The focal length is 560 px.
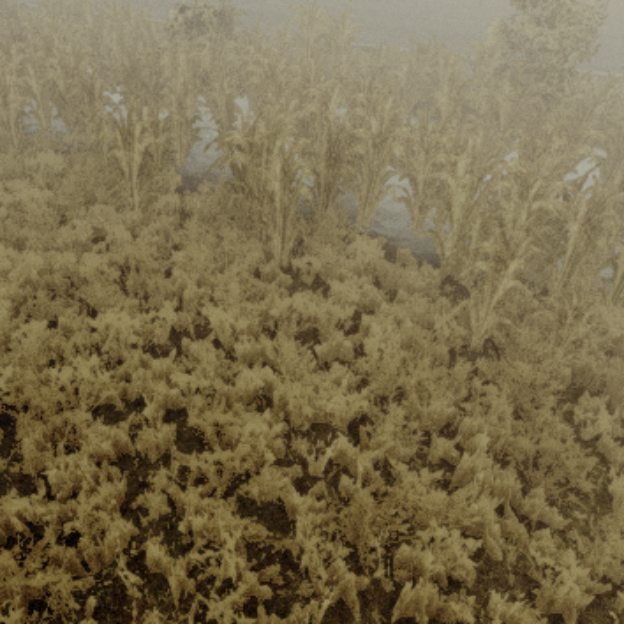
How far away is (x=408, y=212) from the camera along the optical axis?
9797 millimetres

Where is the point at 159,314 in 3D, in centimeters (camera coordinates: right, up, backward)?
(-179, -2, -643)

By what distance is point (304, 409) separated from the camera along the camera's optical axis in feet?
18.6

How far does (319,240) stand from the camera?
8302mm

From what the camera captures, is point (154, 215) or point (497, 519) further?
point (154, 215)

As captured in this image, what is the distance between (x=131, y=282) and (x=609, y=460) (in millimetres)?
5583

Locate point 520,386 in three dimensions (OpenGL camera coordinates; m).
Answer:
(2.08, -0.71, -6.42)

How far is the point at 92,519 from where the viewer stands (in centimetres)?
469

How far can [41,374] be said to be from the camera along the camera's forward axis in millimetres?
5700

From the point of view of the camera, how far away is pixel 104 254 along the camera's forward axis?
7.64m

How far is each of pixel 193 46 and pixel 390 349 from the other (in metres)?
9.34

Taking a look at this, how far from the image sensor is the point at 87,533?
466 centimetres

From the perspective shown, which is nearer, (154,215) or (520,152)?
(154,215)

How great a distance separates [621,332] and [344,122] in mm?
5019

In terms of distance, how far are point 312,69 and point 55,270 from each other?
6437mm

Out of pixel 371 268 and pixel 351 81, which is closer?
pixel 371 268

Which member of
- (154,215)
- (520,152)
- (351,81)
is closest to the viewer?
(154,215)

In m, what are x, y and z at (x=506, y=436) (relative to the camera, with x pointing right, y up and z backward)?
(1.79, -1.13, -6.00)

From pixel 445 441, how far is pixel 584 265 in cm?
303

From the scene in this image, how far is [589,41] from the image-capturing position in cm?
1209

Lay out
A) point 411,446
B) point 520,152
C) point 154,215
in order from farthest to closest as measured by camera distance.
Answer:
point 520,152 > point 154,215 > point 411,446

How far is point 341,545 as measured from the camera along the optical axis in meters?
4.78

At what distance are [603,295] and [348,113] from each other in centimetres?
479
